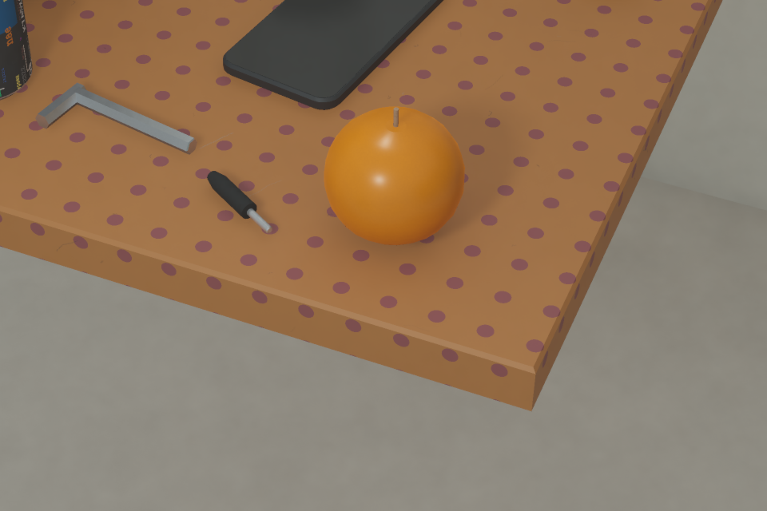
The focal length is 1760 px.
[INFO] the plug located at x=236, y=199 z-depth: 88.7 cm.
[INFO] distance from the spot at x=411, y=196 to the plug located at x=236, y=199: 10.1 cm.
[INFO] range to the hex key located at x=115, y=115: 93.8 cm.
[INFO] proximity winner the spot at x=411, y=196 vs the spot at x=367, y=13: The spot at x=411, y=196.
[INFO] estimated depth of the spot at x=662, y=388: 170.5 cm.
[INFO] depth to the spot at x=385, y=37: 98.9 cm.
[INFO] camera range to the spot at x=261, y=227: 87.7 cm.
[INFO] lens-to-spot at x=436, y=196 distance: 84.0 cm.
